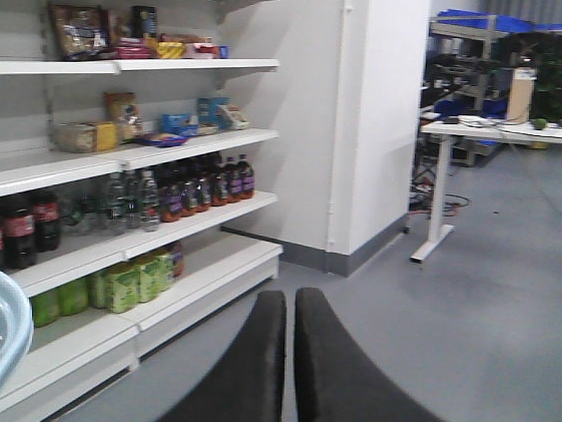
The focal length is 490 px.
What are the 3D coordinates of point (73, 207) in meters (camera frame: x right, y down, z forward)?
(-0.712, -0.011, 1.719)

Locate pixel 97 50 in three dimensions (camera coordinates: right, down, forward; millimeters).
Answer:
(-618, -541, 1679)

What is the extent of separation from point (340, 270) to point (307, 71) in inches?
37.85

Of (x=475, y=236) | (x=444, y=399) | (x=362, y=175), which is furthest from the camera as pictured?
(x=475, y=236)

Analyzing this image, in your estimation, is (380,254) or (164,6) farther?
(380,254)

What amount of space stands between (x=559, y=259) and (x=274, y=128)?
5.610 ft

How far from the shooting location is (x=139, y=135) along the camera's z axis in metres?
1.867

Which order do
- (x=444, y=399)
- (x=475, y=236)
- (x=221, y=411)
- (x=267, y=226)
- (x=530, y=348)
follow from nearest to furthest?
(x=221, y=411), (x=444, y=399), (x=530, y=348), (x=267, y=226), (x=475, y=236)

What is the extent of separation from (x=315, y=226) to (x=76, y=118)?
3.906 feet

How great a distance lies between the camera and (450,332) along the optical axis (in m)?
1.940

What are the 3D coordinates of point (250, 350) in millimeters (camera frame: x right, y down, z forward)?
(-5, 25, 88)

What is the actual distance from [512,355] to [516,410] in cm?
31.4

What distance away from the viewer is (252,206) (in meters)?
2.154

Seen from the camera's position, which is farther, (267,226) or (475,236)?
(475,236)

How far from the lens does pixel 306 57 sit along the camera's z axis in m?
2.244

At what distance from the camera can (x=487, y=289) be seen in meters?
2.319

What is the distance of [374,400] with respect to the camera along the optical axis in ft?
0.239

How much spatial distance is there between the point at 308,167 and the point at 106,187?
98.8cm

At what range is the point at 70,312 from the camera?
169.9 centimetres

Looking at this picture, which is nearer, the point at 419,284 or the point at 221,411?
the point at 221,411

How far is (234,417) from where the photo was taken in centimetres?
6.8

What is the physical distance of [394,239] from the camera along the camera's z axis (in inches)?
114.61

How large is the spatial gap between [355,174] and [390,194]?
1.744ft
